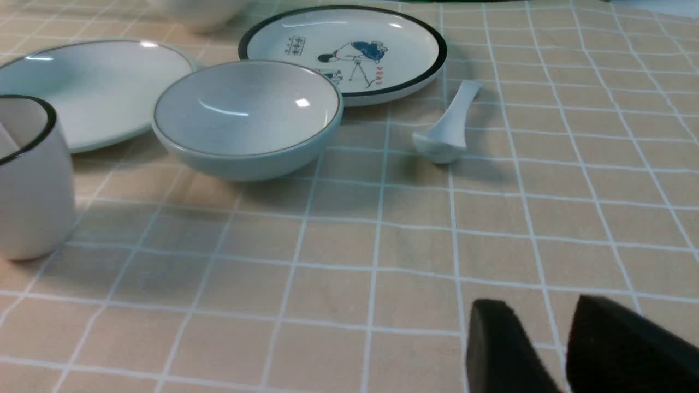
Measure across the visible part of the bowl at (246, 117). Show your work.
Real size ≈ 12.2 cm
Edge pixels: (153, 120), (340, 120)
Apparent size = 340 - 153 = 187 px
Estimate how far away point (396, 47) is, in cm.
49.6
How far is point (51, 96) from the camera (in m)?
0.417
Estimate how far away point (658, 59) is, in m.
0.497
